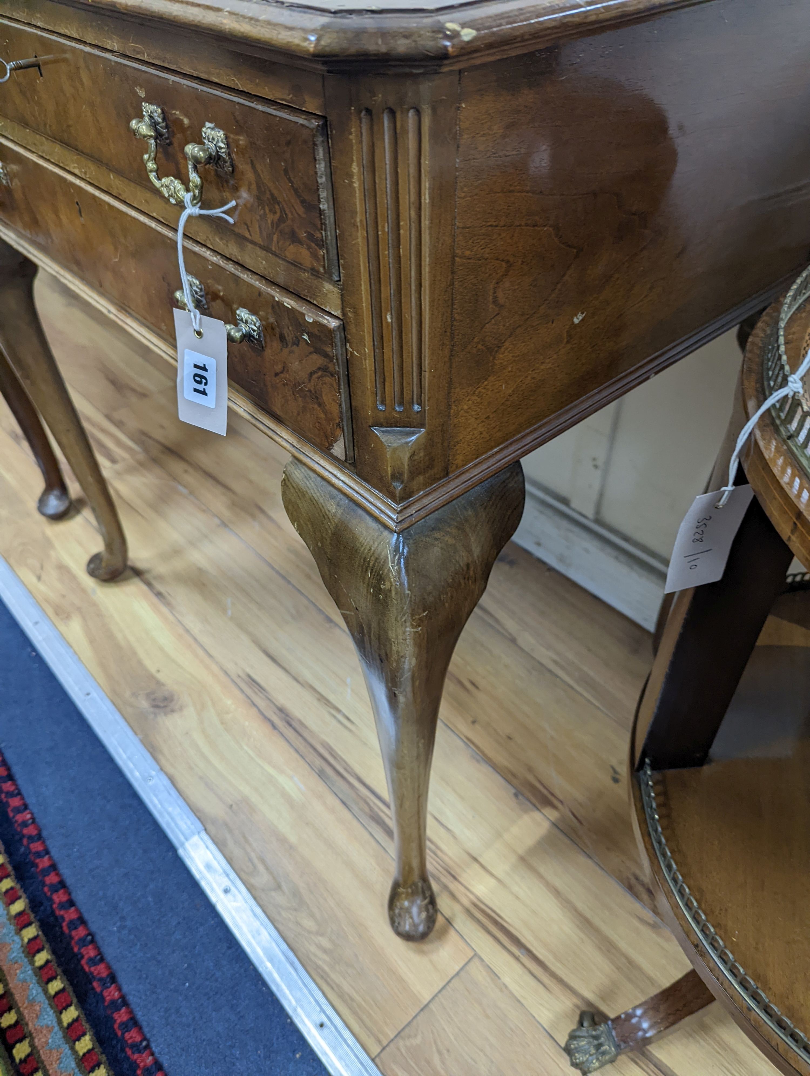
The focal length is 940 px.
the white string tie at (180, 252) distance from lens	0.675 metres
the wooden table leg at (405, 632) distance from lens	0.658 metres
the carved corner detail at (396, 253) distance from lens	0.544 metres
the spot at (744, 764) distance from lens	0.828 metres
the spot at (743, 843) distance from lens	0.770 metres
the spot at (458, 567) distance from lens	0.672 metres
